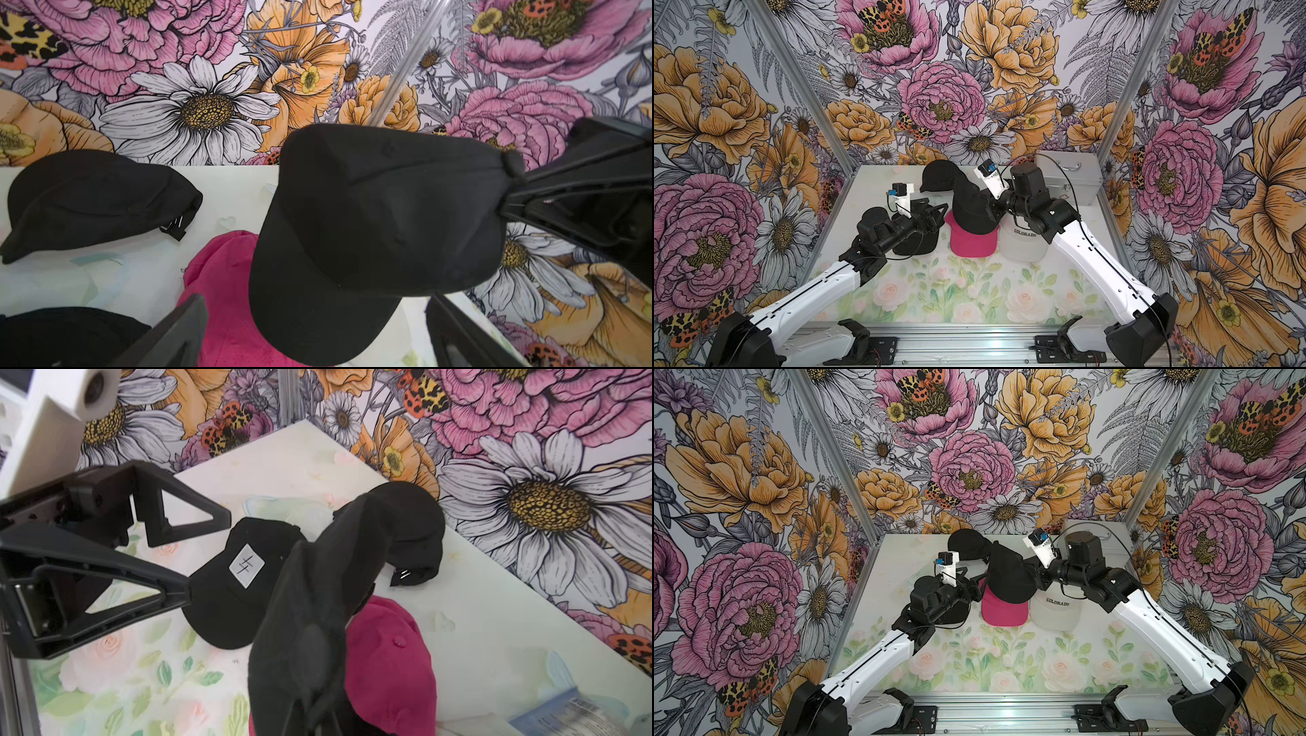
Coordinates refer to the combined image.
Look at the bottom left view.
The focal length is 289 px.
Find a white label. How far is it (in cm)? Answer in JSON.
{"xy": [244, 577], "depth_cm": 44.0}
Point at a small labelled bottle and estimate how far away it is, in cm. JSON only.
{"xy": [575, 729], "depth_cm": 34.6}
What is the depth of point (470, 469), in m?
0.496
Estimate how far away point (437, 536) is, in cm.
46.1
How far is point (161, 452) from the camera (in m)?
0.649
